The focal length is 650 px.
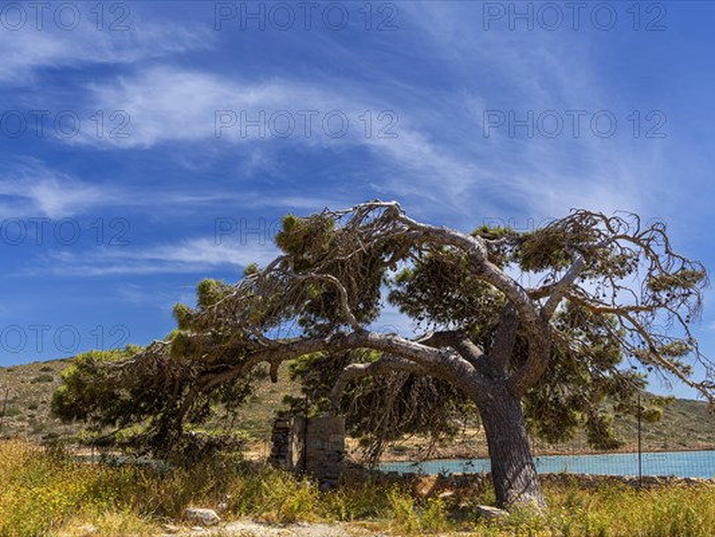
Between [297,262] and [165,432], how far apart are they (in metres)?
5.37

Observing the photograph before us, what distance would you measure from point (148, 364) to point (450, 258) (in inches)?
307

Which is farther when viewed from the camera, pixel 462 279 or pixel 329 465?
pixel 462 279

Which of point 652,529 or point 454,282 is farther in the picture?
point 454,282

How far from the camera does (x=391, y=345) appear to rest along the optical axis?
14.3 meters

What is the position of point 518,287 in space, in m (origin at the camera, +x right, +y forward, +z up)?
(3.43, 13.95, -0.42)

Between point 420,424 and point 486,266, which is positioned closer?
point 486,266

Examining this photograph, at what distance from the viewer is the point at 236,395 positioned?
17414 millimetres

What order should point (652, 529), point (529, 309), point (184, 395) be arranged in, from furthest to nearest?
point (184, 395), point (529, 309), point (652, 529)

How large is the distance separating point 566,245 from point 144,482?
34.1 feet

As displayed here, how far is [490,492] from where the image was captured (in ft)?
47.8

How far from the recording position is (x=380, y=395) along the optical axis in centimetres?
1747

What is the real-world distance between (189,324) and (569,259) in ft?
30.4

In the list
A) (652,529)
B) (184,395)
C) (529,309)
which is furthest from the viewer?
(184,395)

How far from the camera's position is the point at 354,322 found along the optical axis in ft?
47.0

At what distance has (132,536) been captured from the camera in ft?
29.5

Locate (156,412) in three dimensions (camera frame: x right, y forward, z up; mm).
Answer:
(-4972, 16008, -3566)

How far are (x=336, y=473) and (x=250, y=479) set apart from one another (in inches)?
112

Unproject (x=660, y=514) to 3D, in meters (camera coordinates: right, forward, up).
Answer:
(4.31, 9.33, -3.50)

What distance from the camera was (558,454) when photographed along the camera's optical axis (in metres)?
29.9

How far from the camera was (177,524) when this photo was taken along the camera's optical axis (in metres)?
10.3

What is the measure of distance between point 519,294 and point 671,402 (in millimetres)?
5887

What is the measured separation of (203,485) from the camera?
471 inches
